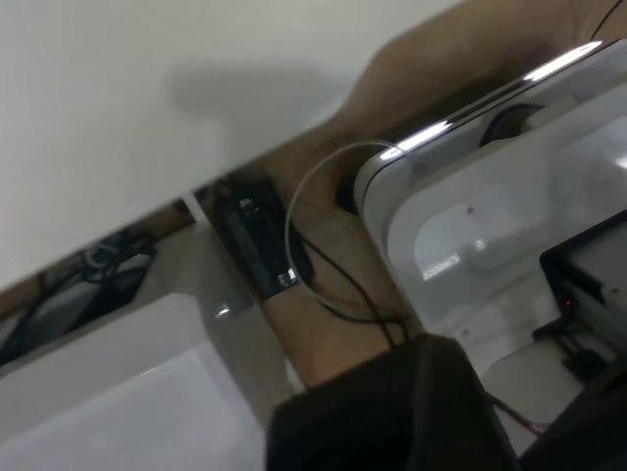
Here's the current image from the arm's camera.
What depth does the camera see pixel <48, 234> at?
37.8 cm
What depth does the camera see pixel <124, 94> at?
36.1 cm
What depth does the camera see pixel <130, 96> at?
36.2 cm
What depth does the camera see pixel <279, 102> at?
37.5 cm
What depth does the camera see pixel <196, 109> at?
37.0 cm
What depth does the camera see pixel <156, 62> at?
35.9 cm
